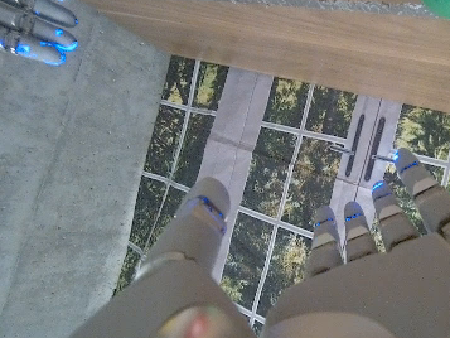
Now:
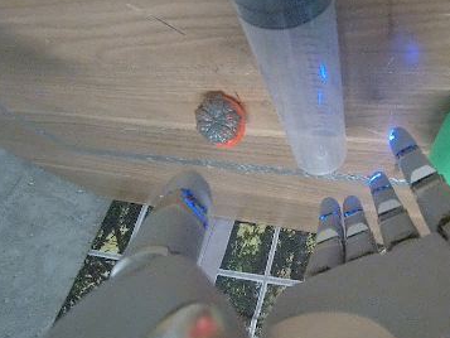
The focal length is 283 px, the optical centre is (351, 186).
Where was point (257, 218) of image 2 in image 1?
[292, 73]
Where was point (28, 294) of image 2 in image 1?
[123, 130]
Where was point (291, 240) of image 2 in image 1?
[324, 97]
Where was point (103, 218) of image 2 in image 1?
[166, 72]
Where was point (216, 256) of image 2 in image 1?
[258, 111]
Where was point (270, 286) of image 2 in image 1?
[305, 138]
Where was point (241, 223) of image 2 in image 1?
[279, 80]
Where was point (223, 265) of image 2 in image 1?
[265, 118]
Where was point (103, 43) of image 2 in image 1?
out of view
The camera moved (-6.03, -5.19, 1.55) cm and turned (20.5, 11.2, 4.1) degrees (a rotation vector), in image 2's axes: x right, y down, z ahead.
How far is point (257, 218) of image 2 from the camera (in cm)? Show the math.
Match in image 1: (292, 73)
Lens distortion: small, but non-square pixels can throw off triangulation
Depth by eye ~ 59.7 cm
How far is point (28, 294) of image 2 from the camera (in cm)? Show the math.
Match in image 1: (123, 130)
Lens distortion: small, but non-square pixels can throw off triangulation
Depth by eye ~ 61.4 cm
